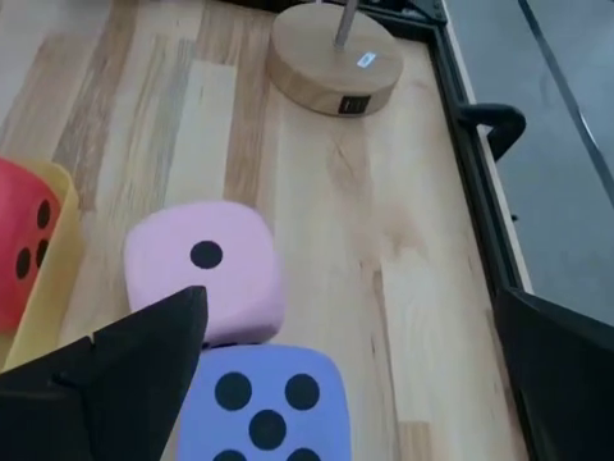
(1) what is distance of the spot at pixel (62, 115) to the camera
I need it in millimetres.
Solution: 344 millimetres.
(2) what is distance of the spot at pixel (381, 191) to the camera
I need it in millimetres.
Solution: 377 millimetres.
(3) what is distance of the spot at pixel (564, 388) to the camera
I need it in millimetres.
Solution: 80 millimetres.
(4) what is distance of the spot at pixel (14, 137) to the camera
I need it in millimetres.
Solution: 324 millimetres.
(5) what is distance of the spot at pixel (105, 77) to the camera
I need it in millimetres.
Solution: 374 millimetres.
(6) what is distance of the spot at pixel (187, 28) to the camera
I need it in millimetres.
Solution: 430 millimetres.
